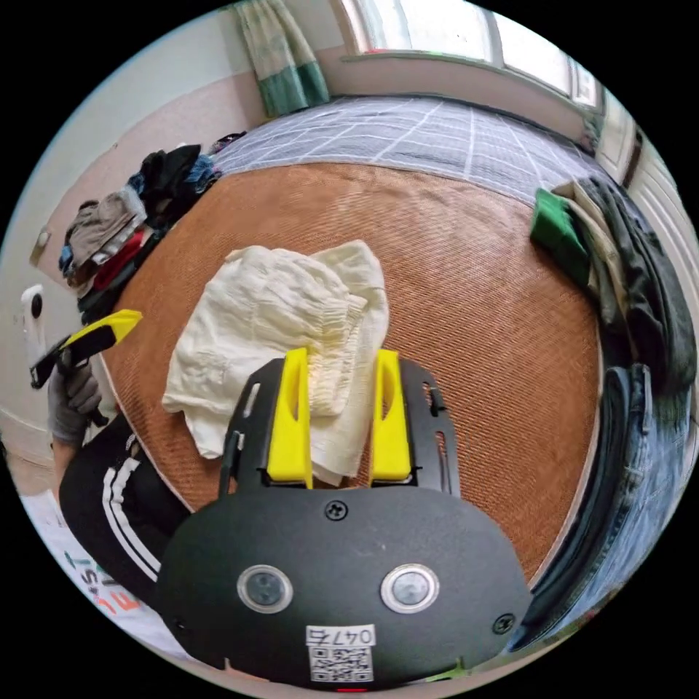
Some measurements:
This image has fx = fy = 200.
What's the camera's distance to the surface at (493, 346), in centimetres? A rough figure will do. about 20 cm
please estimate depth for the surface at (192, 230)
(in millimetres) about 375 mm
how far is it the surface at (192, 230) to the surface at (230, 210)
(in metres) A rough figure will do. about 0.13 m
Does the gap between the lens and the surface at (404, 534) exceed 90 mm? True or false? false
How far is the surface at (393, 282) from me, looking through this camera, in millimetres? about 240 mm
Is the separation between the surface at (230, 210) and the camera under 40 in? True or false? true
